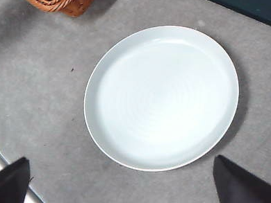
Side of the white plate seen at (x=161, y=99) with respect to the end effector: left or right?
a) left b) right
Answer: b) right
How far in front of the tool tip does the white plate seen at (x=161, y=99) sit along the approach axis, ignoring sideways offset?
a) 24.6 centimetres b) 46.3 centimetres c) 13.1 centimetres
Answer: a) 24.6 centimetres
